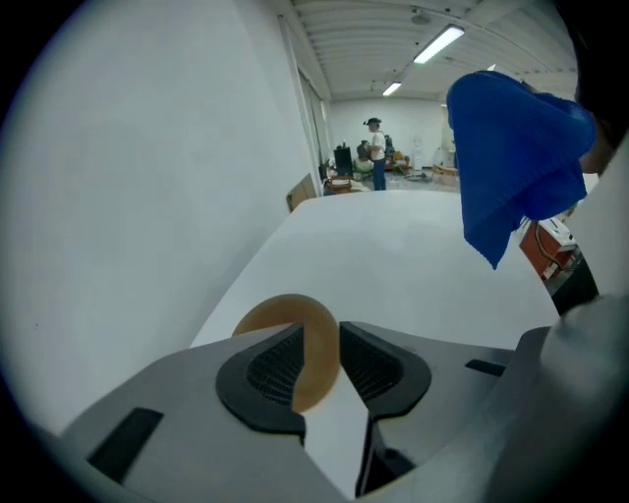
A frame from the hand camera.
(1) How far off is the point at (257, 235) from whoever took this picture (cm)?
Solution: 52.2 cm
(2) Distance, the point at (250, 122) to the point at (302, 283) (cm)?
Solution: 63.0 cm
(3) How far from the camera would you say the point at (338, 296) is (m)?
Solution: 0.217 m
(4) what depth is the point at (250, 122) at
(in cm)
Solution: 43.7 cm
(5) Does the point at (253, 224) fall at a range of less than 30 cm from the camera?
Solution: No
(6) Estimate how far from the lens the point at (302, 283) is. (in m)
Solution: 0.254 m
